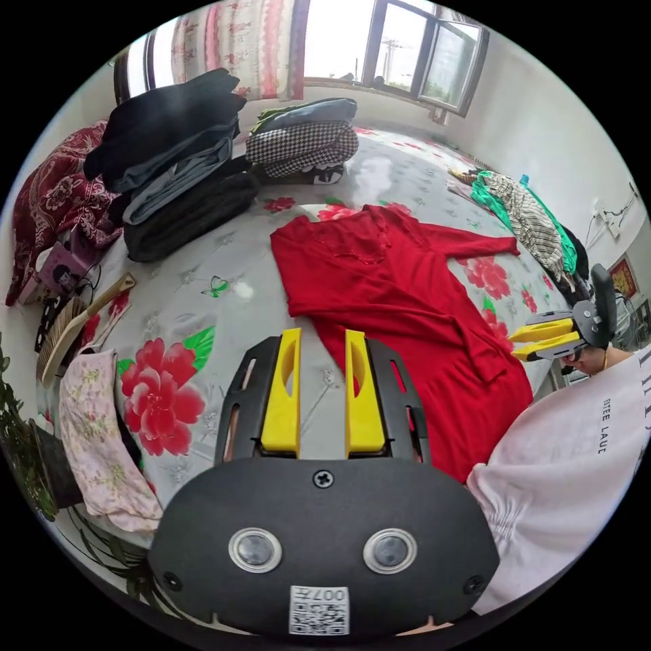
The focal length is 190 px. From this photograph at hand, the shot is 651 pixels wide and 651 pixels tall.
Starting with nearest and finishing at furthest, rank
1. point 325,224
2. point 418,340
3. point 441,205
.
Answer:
point 418,340
point 325,224
point 441,205

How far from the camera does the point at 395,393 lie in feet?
0.259

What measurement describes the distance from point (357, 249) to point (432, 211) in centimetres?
35.8

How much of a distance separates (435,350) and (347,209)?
1.280ft

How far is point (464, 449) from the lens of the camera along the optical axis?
0.220 meters

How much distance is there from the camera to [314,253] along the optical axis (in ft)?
1.117

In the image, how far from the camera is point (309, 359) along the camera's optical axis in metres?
0.276

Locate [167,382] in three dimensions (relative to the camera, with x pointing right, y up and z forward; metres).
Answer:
(-0.261, -0.085, 0.239)

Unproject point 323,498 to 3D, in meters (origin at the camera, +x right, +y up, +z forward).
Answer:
(-0.001, -0.047, 0.041)

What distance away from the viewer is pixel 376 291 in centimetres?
31.7

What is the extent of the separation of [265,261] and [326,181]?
35.8 centimetres

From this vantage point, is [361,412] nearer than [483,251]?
Yes

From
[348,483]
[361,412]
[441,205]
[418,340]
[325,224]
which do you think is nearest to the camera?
[348,483]

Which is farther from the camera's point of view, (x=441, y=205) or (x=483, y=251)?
(x=441, y=205)

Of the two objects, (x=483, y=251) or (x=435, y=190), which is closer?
(x=483, y=251)

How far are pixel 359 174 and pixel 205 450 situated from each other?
844 mm

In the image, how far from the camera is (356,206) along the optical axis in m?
0.438

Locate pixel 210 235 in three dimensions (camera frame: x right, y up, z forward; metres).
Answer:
(-0.277, 0.225, 0.370)

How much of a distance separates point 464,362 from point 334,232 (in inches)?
14.10

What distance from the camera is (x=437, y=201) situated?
1.668 feet

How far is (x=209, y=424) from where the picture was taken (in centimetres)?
22.6

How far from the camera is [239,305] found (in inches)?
11.86

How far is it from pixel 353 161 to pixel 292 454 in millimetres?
924
